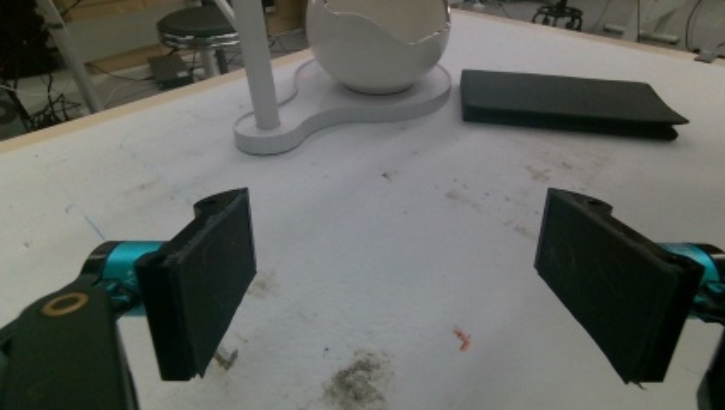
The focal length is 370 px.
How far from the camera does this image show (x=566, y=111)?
0.328m

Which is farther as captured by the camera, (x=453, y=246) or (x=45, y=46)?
(x=45, y=46)

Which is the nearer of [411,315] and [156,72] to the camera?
[411,315]

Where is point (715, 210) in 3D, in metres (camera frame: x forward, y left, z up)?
(0.255, -0.244, -0.004)

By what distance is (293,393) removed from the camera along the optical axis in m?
0.158

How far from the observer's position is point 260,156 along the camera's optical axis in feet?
0.990

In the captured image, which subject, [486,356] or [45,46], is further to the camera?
[45,46]

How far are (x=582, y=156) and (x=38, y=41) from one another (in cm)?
262.4

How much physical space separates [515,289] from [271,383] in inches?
5.25

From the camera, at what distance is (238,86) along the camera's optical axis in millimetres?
412

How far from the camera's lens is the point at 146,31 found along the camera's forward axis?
6.005 feet

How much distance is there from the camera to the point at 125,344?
0.175 metres

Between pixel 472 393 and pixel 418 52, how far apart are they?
0.265 metres

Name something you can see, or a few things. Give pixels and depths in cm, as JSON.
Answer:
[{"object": "broken-egg-shaped white cup", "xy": [377, 43], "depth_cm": 30.5}]

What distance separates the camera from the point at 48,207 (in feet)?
0.825

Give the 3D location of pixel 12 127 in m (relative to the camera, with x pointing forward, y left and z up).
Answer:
(1.244, 1.181, 0.263)

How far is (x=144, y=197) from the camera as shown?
261 mm

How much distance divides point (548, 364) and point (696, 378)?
6.5 cm
